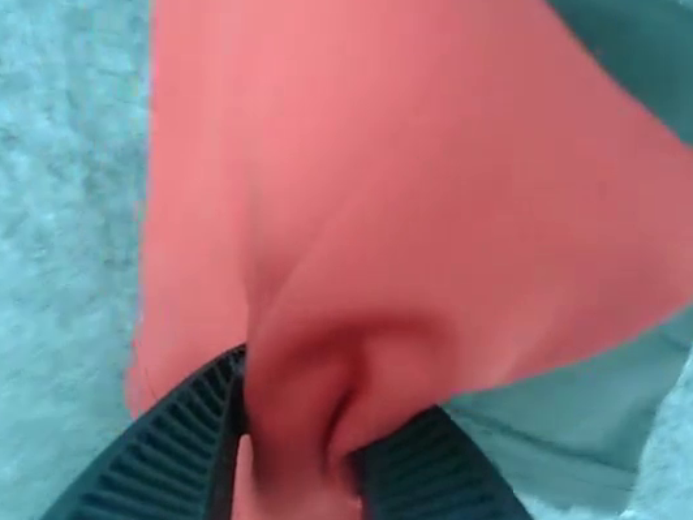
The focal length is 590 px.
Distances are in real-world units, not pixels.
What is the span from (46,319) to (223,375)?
0.128m

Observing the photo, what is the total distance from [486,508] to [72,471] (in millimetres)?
208

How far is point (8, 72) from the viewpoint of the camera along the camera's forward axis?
0.189 m

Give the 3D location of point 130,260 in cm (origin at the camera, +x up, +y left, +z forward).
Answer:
(0.0, 7.8, 21.2)

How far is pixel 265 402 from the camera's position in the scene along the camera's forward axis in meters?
0.123

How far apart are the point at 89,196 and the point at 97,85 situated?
0.123 feet

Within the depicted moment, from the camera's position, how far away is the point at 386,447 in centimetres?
10.0

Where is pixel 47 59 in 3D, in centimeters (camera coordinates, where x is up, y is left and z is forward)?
(6.4, 9.6, 18.8)

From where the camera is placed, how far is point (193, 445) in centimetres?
9.6

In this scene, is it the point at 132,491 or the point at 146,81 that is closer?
the point at 132,491

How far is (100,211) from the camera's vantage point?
205mm

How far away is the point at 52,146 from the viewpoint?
197mm

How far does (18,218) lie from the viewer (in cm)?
20.4

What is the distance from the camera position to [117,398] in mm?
229

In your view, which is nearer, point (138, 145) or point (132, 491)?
point (132, 491)

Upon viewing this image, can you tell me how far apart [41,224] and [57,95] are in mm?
45

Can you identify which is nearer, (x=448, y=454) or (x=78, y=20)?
(x=448, y=454)
